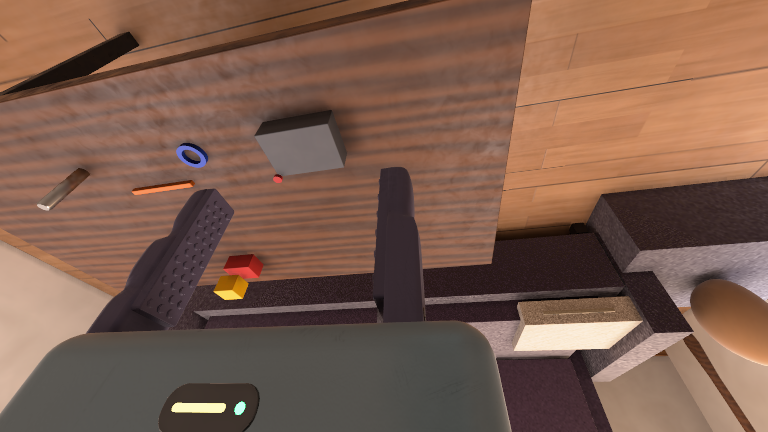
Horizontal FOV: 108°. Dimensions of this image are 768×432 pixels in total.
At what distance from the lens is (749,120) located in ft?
4.210

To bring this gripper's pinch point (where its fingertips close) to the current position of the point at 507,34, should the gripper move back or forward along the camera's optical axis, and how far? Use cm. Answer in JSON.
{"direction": "forward", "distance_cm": 26.9}

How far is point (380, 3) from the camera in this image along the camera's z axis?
3.289 ft

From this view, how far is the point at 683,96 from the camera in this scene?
1.212m

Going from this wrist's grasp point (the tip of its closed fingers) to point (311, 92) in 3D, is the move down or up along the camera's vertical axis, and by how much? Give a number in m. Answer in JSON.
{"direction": "up", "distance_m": 0.186}

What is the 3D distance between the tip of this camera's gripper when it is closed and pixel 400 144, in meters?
0.424

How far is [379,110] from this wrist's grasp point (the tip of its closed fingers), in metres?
0.393

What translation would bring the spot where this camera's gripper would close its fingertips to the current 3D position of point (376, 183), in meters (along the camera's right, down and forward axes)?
(-0.015, -0.055, 0.480)

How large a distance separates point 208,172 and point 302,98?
284 mm

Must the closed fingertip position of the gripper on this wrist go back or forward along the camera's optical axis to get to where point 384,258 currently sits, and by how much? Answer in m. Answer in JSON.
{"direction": "back", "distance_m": 0.035}

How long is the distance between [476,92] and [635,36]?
1.102 m

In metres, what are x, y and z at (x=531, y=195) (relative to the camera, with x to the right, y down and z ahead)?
(0.873, -0.121, 1.673)

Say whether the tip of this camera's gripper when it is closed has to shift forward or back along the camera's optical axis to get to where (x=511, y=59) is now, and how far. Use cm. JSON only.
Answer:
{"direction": "forward", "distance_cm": 29.2}

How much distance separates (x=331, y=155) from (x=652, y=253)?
170.2 centimetres

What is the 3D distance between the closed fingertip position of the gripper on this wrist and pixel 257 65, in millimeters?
422

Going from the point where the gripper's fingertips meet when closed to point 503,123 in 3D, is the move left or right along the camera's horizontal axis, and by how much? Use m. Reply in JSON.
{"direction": "right", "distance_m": 0.206}

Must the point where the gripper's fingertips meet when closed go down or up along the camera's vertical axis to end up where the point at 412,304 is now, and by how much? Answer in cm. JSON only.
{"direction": "down", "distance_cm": 3.6}

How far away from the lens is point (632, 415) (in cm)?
320.7

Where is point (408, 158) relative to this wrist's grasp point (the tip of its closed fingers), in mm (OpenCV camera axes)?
(48, -98, 429)

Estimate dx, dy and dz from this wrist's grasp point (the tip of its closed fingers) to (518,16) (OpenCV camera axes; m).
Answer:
(0.177, -0.248, 0.253)
